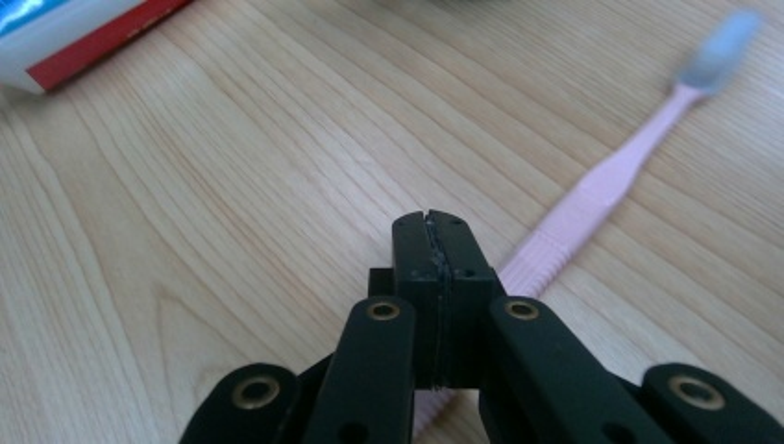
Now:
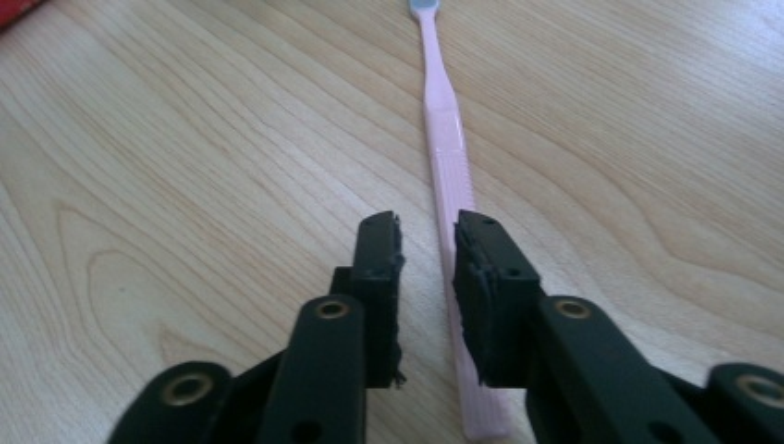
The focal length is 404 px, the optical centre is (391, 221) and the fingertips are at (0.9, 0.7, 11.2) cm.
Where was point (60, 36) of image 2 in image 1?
[167, 69]
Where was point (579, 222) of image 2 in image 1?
out of view
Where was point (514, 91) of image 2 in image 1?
[765, 198]
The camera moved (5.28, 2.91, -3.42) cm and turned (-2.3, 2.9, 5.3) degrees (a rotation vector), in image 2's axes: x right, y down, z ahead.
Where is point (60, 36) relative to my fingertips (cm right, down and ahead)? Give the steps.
In image 1: (167, 69)
Lens distortion: small
Without the rotation = (167, 69) rotated by (2.3, -2.9, -5.3) degrees = (121, 69)
Parallax in x = 121 - 60 = 61 px
Pixels from centre = 121 - 391 = -270 px
Depth = (focal length * move right - pixels from centre * move ahead) / parallax = (404 * 5.28 - (-270) * (-3.42)) / 61 = (2133.12 - 923.4) / 61 = 1209.72 / 61 = 19.8 cm
Right of the camera ≈ -16.4 cm
Down from the camera ≈ -9.2 cm
From the fingertips = (right, down, depth) - fingertips = (-16.4, -9.2, 19.8) - (0.9, 0.7, 11.2) = (-17.3, -9.9, 8.6) cm
Would closing now pinch that exact spot? no
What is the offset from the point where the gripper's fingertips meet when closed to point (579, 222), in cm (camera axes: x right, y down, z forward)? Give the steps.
In image 1: out of view, so can't triangulate
Estimated depth ≈ 12.9 cm
Right of the camera = (x - centre x) * depth / focal length = (579 - 391) * 12.9 / 404 = 6.0 cm
Down from the camera = (y - centre y) * depth / focal length = (222 - 221) * 12.9 / 404 = 0.0 cm
From the fingertips = (right, down, depth) - fingertips = (6.0, 0.0, 12.9) - (0.9, 0.7, 11.2) = (5.1, -0.7, 1.7) cm
Would closing now pinch that exact spot? no
